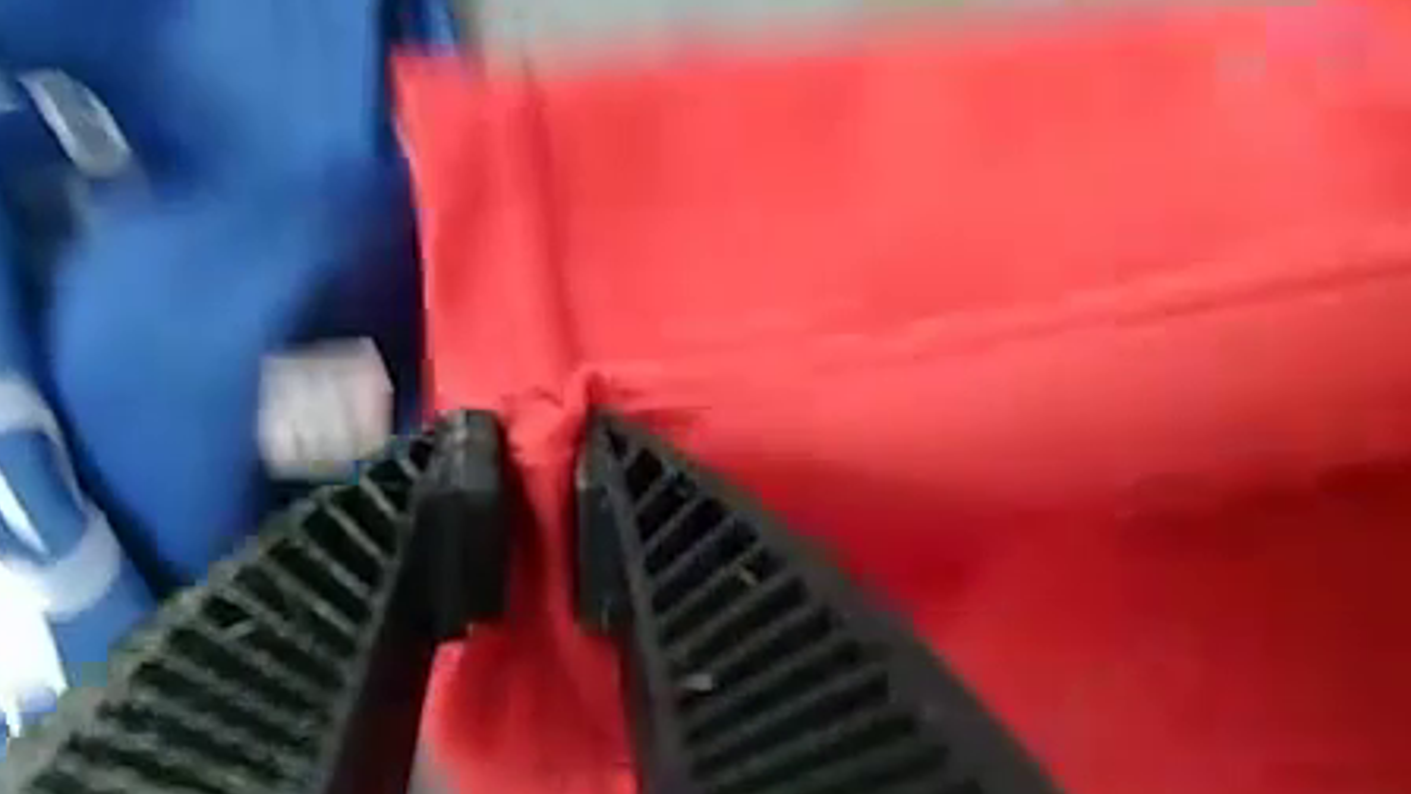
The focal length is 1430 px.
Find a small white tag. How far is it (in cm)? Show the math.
Pixel: (329, 395)
Endpoints: (259, 409), (392, 409)
Span in the image = 392 − 259 = 133 px
True span ≈ 1.7 cm
Distance from the camera = focal length × true span ÷ span in the image = 1430 × 1.7 ÷ 133 = 18.3 cm
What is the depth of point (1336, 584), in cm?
17.1
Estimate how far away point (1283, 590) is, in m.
0.172
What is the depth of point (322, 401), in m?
0.183
